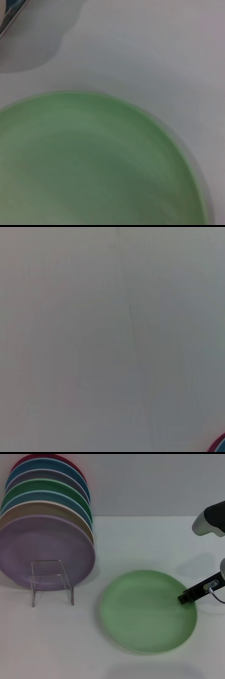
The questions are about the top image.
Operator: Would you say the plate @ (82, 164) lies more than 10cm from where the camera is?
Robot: Yes
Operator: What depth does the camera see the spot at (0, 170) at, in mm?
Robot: 226mm
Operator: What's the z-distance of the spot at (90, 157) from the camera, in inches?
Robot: 8.7in
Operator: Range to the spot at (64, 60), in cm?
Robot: 26.2cm
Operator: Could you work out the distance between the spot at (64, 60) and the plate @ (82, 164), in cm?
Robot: 10.0cm
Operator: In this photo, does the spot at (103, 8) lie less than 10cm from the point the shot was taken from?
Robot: No
